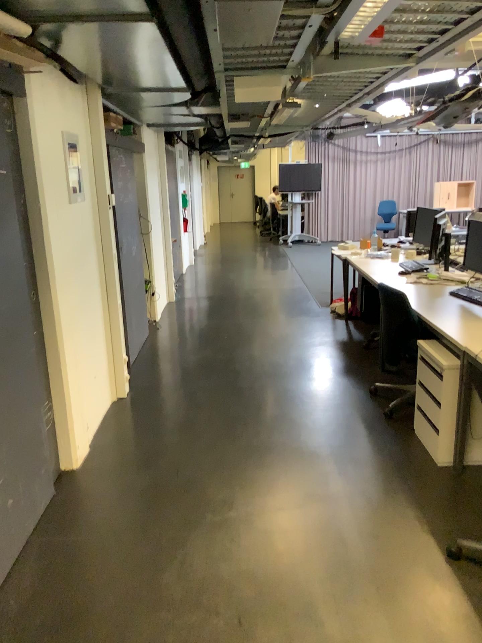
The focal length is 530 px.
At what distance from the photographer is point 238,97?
9.45 feet

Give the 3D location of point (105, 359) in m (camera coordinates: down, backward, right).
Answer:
(0.33, -3.93, -0.99)

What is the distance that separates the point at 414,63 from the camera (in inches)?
101

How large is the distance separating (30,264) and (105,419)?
5.15 ft

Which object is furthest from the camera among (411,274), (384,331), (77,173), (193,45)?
(411,274)

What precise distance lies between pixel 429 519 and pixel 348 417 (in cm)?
115

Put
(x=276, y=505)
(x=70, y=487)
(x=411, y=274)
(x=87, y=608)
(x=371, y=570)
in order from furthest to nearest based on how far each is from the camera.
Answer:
(x=411, y=274)
(x=70, y=487)
(x=276, y=505)
(x=371, y=570)
(x=87, y=608)

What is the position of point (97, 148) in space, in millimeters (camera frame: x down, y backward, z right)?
(-1163, -3730, -995)

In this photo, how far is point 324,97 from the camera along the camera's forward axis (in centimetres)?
371

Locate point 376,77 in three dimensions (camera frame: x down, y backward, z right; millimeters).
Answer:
(-1294, -2916, 748)

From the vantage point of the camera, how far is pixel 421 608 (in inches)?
79.9

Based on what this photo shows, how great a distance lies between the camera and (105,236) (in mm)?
3852

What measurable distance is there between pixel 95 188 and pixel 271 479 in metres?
2.28

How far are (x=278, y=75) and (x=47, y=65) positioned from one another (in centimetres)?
108

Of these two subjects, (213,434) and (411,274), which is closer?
(213,434)

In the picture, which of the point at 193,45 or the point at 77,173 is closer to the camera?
the point at 193,45

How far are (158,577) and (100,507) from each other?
0.63m

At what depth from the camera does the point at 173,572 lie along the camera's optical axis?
2.25 metres

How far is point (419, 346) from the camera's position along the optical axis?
311 centimetres

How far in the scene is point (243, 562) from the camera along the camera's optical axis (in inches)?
90.3

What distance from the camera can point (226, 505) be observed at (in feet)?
8.86

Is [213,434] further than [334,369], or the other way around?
[334,369]

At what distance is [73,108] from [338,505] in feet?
8.95
